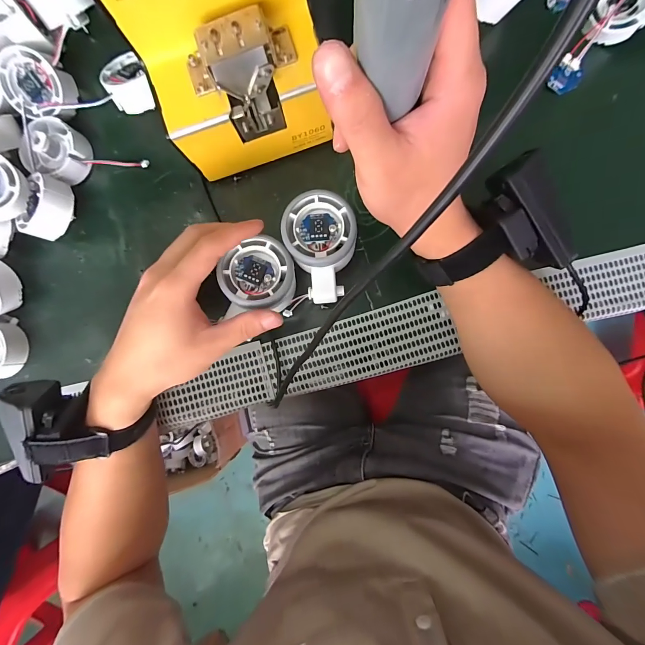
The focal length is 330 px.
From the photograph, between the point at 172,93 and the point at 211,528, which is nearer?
the point at 172,93

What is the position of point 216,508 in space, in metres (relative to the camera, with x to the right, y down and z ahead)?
(-0.339, 0.595, 1.050)

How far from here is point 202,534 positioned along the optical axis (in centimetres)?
103.2

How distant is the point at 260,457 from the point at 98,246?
35.9cm

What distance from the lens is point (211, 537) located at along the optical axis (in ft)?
3.42

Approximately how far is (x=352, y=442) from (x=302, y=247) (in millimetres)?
319

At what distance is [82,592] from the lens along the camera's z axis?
275 millimetres

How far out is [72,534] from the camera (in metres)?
0.27

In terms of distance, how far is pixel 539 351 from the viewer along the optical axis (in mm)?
239

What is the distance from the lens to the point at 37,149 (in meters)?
0.29

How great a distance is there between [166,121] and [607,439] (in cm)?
39.2

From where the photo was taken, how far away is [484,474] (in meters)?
0.44

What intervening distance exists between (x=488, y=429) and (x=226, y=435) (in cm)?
63.4

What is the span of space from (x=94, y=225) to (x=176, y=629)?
1.160 ft

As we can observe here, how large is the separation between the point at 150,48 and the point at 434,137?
20.4 centimetres

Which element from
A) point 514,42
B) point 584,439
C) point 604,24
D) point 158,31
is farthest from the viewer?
point 514,42

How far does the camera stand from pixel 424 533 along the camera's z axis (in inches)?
11.89

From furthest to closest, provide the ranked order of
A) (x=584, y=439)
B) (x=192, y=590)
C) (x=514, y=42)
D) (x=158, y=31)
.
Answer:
1. (x=192, y=590)
2. (x=514, y=42)
3. (x=584, y=439)
4. (x=158, y=31)

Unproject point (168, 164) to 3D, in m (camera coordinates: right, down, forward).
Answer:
(-0.146, -0.149, 0.310)

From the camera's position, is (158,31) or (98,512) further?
(98,512)

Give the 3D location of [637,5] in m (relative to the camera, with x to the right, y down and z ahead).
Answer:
(0.258, -0.260, 0.270)

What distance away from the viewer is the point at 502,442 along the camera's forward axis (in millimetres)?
455

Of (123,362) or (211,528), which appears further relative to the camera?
(211,528)
